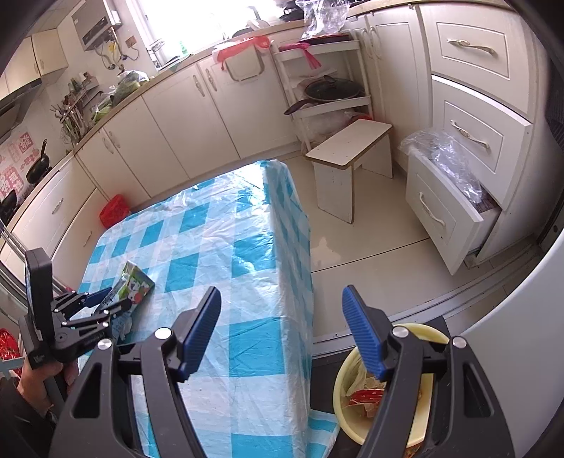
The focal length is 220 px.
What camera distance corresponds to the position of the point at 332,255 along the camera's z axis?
0.718 meters

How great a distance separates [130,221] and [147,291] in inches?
10.67

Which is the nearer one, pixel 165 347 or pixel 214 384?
pixel 165 347

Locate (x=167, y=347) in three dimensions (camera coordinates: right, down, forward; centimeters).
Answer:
(-4.3, 4.2, 6.6)

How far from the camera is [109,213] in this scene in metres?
1.105

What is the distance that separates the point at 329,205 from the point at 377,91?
546mm

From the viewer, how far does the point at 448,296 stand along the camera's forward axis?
1.609ft

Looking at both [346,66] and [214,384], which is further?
[346,66]

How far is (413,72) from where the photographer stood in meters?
0.413

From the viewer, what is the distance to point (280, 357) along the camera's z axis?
0.165 meters

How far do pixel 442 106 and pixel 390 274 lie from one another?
1.725 feet

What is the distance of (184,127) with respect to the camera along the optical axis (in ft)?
3.369

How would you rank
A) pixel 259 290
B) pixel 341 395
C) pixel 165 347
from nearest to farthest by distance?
pixel 165 347 < pixel 259 290 < pixel 341 395

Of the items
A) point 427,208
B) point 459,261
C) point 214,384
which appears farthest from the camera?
point 427,208

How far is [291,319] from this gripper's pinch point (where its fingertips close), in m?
0.094

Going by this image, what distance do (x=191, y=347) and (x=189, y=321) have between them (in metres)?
0.014

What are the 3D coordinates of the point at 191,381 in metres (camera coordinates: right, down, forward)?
(-0.090, 0.145, 0.167)

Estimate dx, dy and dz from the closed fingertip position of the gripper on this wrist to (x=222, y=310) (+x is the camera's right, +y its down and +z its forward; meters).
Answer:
(-0.063, 0.042, 0.086)

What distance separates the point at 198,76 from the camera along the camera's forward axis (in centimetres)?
82.4

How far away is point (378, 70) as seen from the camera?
23.42 inches

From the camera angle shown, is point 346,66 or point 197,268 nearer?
point 197,268

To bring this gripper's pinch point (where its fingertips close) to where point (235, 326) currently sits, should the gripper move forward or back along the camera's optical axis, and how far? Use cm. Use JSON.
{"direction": "forward", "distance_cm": 6.9}

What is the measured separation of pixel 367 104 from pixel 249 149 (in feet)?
2.316

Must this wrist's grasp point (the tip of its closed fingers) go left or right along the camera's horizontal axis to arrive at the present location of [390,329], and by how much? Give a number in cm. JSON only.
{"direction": "right", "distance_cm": 4.4}

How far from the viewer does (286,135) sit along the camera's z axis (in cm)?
113.8

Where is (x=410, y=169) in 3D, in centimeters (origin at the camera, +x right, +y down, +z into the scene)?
(39.2, -20.3, 55.4)
